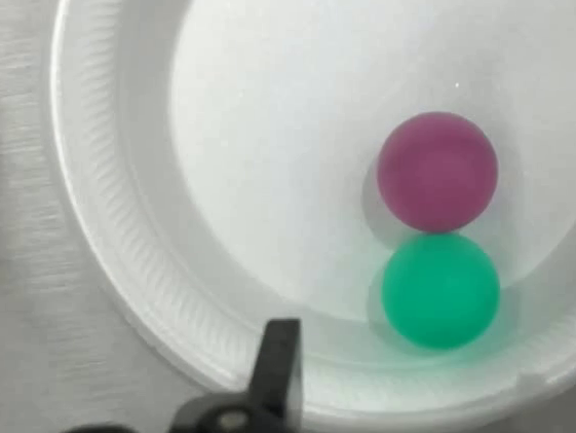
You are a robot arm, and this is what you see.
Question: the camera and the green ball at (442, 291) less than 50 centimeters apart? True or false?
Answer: True

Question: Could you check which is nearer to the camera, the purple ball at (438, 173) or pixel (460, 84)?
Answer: The purple ball at (438, 173) is closer.

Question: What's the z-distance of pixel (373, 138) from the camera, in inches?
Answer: About 10.5 inches.

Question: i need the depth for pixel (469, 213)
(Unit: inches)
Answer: Maybe 9.1 inches.

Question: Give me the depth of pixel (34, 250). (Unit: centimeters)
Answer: Pixel (34, 250) sits about 28.4 centimeters away.

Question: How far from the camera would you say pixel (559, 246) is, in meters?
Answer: The camera is 0.266 meters from pixel (559, 246).

